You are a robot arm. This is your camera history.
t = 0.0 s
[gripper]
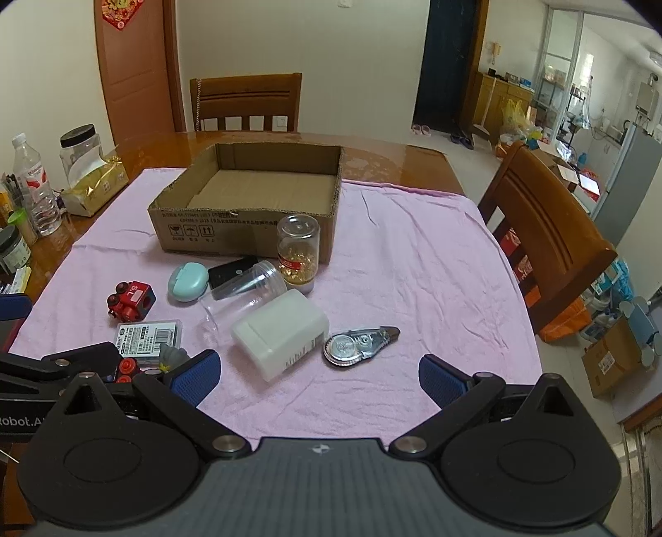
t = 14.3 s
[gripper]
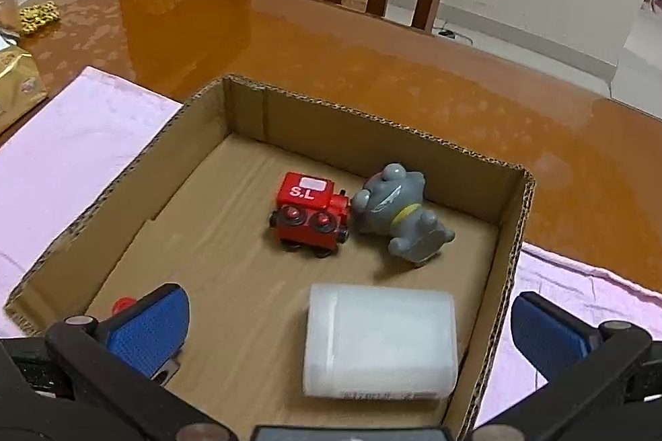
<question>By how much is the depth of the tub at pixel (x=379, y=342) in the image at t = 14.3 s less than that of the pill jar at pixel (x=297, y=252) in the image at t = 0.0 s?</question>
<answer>0.063m</answer>
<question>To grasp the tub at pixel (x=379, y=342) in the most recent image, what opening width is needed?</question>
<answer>about 0.083m</answer>
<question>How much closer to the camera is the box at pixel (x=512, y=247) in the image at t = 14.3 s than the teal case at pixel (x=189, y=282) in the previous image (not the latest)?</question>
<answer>0.051m</answer>
